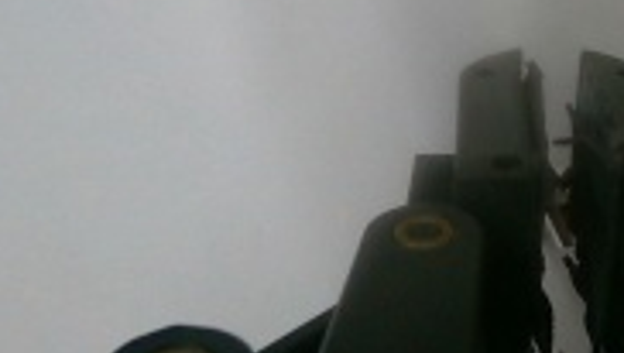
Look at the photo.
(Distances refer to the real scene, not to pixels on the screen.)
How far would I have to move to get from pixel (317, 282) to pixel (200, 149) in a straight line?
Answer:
0.033 m
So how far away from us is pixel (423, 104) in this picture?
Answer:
0.139 m
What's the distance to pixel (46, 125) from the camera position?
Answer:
0.154 m
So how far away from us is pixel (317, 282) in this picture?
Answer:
0.143 m
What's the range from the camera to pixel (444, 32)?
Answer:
0.138 m
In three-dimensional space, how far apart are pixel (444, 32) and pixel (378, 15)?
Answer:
0.013 m
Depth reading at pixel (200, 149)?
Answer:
0.148 m
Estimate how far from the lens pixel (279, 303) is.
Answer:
0.145 m
